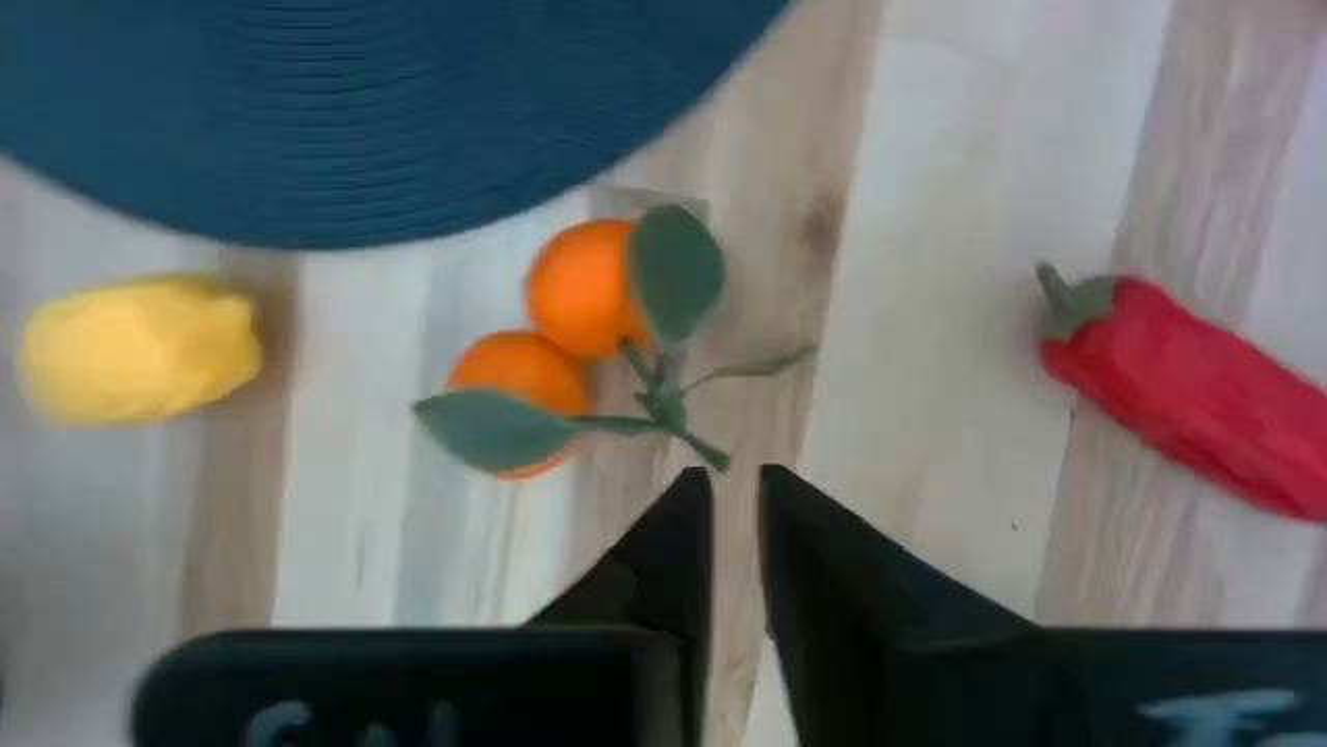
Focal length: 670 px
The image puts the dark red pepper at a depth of 7.6 in.
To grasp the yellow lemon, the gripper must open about 1.6 in.
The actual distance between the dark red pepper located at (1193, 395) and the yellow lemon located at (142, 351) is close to 11.8 in.
